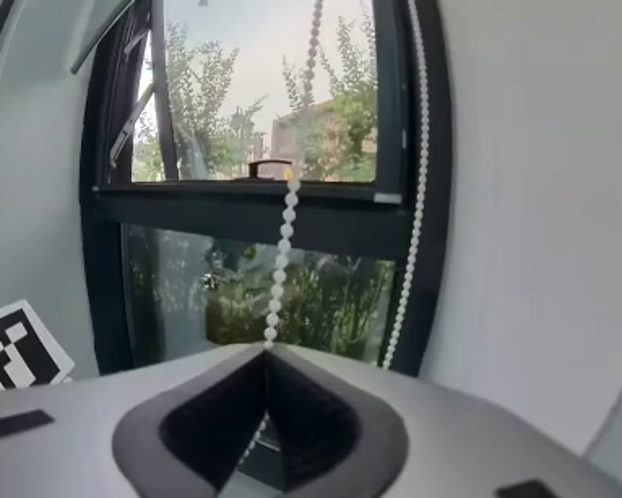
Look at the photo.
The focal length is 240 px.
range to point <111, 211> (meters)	0.477
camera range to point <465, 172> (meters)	0.206
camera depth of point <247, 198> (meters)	0.361
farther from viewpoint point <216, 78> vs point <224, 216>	point <216, 78>
